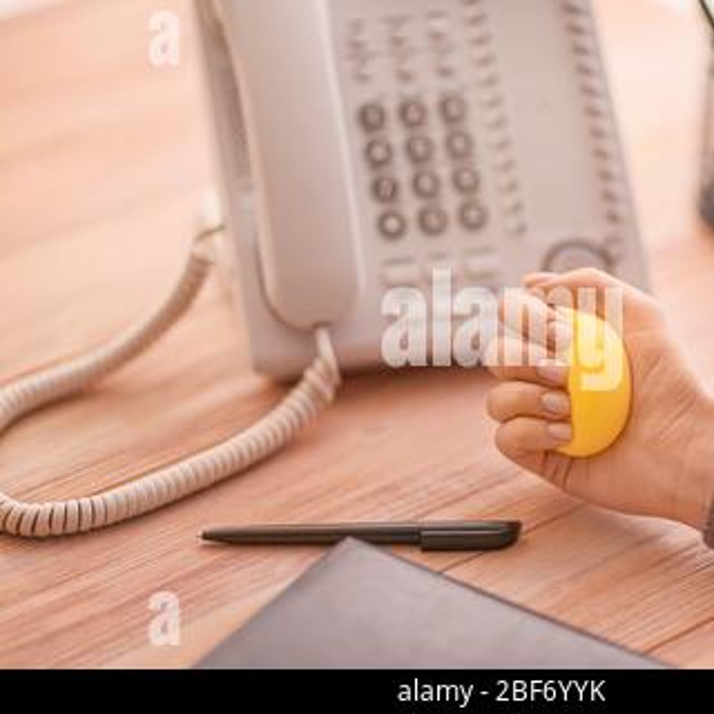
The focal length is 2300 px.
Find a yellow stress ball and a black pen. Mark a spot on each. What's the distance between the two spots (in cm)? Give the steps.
Yellow stress ball: pixel (596, 387), depth ≈ 101.4 cm
Black pen: pixel (382, 534), depth ≈ 100.6 cm
Difference in the image plane ≈ 11.4 cm
Depth difference = 101.4 - 100.6 = 0.8 cm
Distance = √(difference in the image plane² + depth difference²) = √(11.4² + 0.8²) = 11.4 cm
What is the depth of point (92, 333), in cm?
115.8
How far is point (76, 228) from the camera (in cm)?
123.6
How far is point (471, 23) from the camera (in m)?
1.156
